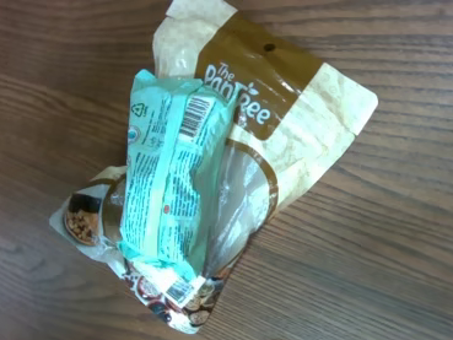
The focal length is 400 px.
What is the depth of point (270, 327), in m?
0.299
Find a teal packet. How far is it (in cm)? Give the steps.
Pixel: (179, 111)
Opposite edges: (126, 181), (217, 197)
Size in pixels = √((217 - 126)² + (197 - 181)²) = 92 px
Actual size ≈ 5.8 cm
Depth = focal length × actual size / size in pixels = 400 × 5.8 / 92 = 25.2 cm
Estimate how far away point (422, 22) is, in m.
0.235
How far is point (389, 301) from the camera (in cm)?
26.1
